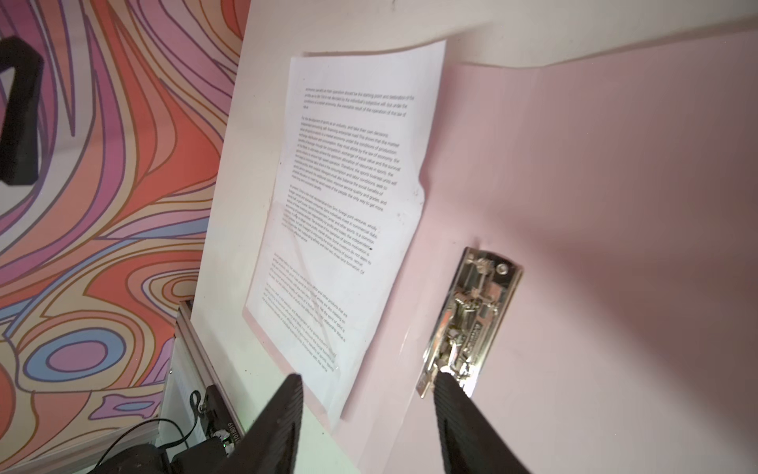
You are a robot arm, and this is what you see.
The forward distance from the fingertips along the gripper's pointing direction to the metal clip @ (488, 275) is 7.6 cm.
To grasp the metal clip, the jaws have to slide right.
